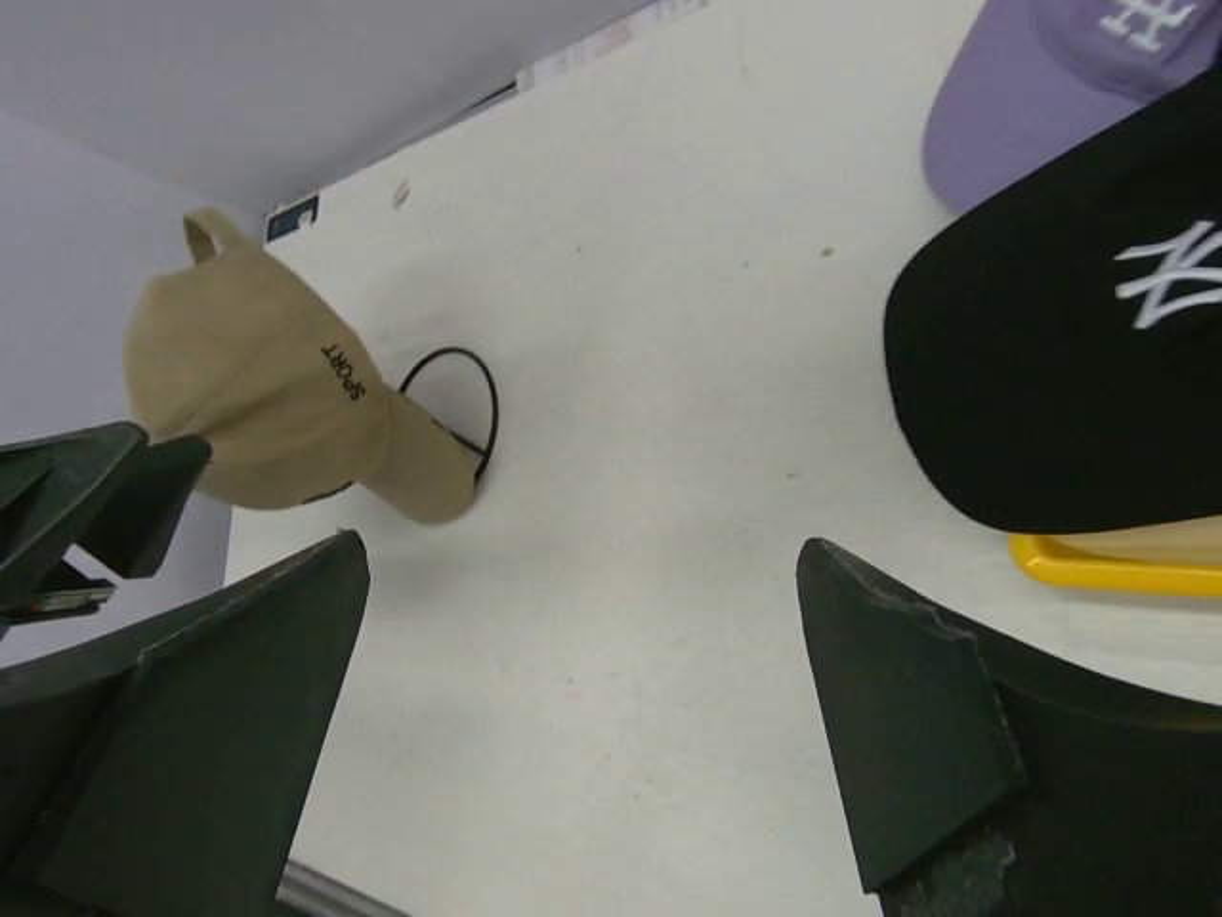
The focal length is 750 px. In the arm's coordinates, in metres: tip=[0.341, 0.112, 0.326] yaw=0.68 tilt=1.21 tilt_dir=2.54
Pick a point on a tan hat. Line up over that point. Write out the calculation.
Tan hat: at (239, 358)
Spot straight below the gripper: (959, 610)
Gap right in the picture ≈ -0.352 m
Gap up in the picture ≈ 0.153 m
Picture right, in the arm's axes = (cos(yaw), sin(yaw)) = (cos(0.68), sin(0.68)) = (0.778, 0.629)
Picture up, in the arm's axes = (-sin(yaw), cos(yaw)) = (-0.629, 0.778)
Move = gap right · picture right + gap up · picture up = -0.352 · (0.778, 0.629) + 0.153 · (-0.629, 0.778) = (-0.370, -0.102) m
Goal = tip + move = (0.341, 0.112) + (-0.370, -0.102) = (-0.029, 0.010) m
Length of the move = √((-0.370)² + (-0.102)²) = 0.384 m
Lined up already (within 0.02 m)? 0.384 ≥ 0.02, so no
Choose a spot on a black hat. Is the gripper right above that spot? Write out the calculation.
Black hat: at (1054, 333)
Spot straight below the gripper: (959, 610)
Gap right in the picture ≈ 0.070 m
Gap up in the picture ≈ 0.101 m
Picture right, in the arm's axes = (cos(yaw), sin(yaw)) = (cos(0.68), sin(0.68)) = (0.778, 0.629)
Picture up, in the arm's axes = (-sin(yaw), cos(yaw)) = (-0.629, 0.778)
Move = gap right · picture right + gap up · picture up = 0.070 · (0.778, 0.629) + 0.101 · (-0.629, 0.778) = (-0.009, 0.123) m
Goal = tip + move = (0.341, 0.112) + (-0.009, 0.123) = (0.332, 0.235) m
Length of the move = √((-0.009)² + 0.123²) = 0.123 m
Lined up (within 0.02 m)? 0.123 ≥ 0.02, so no
